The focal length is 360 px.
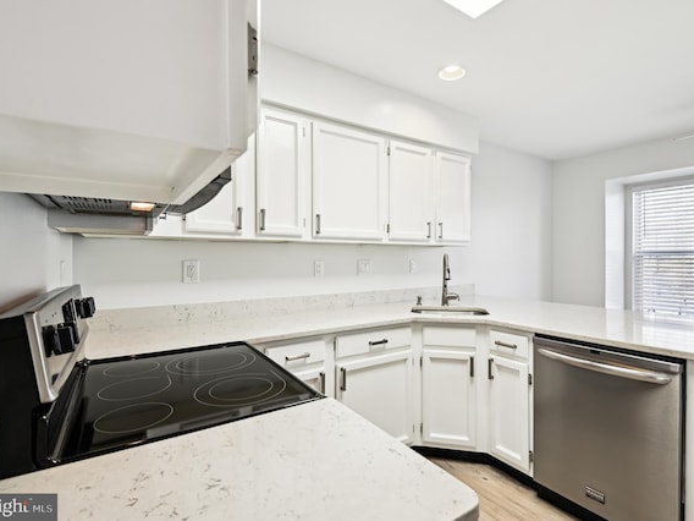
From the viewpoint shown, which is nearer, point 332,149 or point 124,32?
point 124,32

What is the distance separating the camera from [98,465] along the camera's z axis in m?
0.66

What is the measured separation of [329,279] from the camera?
2650 millimetres

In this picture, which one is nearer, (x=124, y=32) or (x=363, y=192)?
(x=124, y=32)

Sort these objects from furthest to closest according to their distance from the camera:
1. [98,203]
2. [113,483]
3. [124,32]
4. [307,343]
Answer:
1. [307,343]
2. [98,203]
3. [113,483]
4. [124,32]

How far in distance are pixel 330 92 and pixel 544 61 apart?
1.35 meters

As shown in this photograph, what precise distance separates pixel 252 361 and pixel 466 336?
1380 mm

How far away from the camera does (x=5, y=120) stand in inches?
15.3

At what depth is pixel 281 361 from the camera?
1.75 meters

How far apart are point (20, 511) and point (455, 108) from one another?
3115 mm

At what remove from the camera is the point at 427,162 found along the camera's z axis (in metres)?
2.74

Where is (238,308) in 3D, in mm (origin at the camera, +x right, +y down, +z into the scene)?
(-655, 295, 2251)

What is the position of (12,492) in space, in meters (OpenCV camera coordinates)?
(-0.52, 0.36, 0.59)

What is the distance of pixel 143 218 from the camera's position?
1.50 m

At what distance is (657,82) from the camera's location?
2408mm

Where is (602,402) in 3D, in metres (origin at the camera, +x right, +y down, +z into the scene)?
(1.18, 0.65, 1.61)

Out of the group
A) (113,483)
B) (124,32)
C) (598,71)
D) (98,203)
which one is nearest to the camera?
(124,32)

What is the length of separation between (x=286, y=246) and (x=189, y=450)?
1.84m

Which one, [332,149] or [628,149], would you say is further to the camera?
[628,149]

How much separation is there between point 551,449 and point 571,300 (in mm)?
2868

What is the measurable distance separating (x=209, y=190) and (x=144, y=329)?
1372 millimetres

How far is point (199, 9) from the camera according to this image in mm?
412

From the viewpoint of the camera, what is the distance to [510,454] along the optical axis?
203cm
